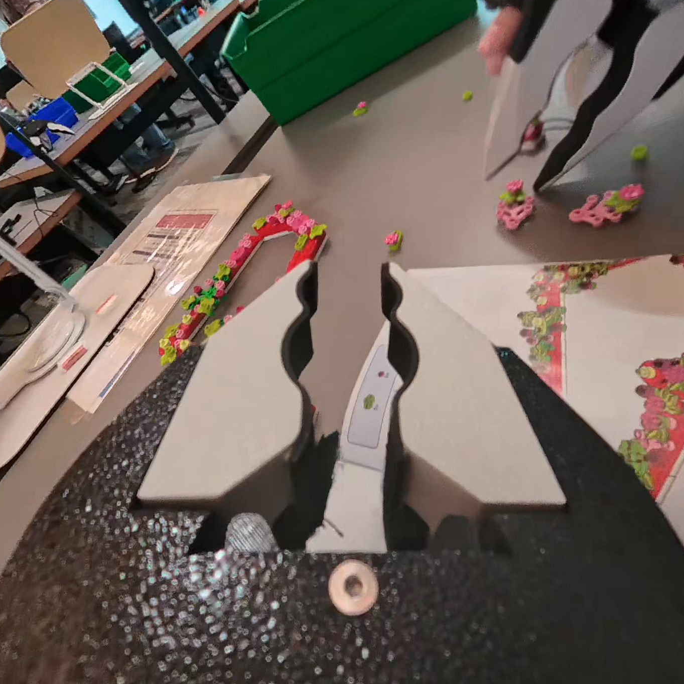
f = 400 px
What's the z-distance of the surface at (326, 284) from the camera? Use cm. 28.4 centimeters
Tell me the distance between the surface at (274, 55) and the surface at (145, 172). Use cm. 385.7 centimeters
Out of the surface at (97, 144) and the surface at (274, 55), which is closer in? the surface at (274, 55)
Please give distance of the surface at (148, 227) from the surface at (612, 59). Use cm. 50.6 centimeters
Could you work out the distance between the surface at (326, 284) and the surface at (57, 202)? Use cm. 160.3 centimeters
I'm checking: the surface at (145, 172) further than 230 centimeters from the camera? yes
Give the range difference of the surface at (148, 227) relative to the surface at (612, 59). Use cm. 33.0 centimeters
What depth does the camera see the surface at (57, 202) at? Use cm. 143.2 centimeters
